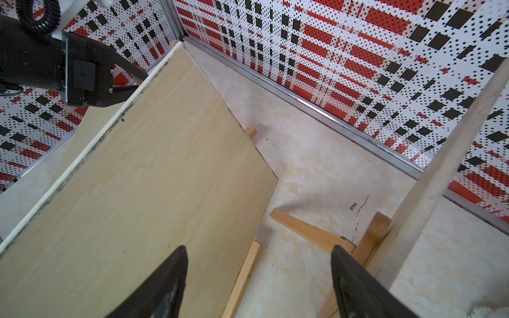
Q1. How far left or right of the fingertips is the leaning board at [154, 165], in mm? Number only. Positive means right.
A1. -102

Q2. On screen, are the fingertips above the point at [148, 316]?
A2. yes

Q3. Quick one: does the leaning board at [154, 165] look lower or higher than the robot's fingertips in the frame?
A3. higher

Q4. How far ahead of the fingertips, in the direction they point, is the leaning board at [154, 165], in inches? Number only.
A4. 3.5

